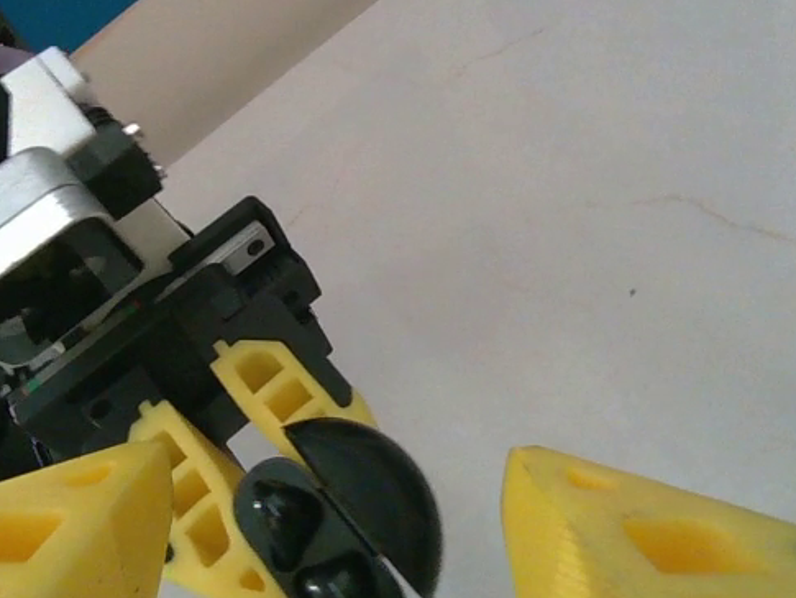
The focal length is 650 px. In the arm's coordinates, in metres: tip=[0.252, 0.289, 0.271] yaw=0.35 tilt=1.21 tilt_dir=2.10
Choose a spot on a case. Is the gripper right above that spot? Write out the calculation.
Case: at (301, 579)
Spot straight below the gripper: (441, 557)
Error right in the image ~ -0.032 m
Error up in the image ~ -0.001 m
Image right, in the arm's axes = (cos(yaw), sin(yaw)) = (cos(0.35), sin(0.35)) = (0.939, 0.343)
Image up, in the arm's axes = (-sin(yaw), cos(yaw)) = (-0.343, 0.939)
Move = error right * image right + error up * image up = -0.032 * (0.939, 0.343) + (-0.001) * (-0.343, 0.939) = (-0.030, -0.012) m
Target = tip + move = (0.252, 0.289) + (-0.030, -0.012) = (0.222, 0.277) m
Length of the move = sqrt((-0.030)**2 + (-0.012)**2) = 0.032 m
Lined up (within 0.02 m)? 0.032 >= 0.02, so no
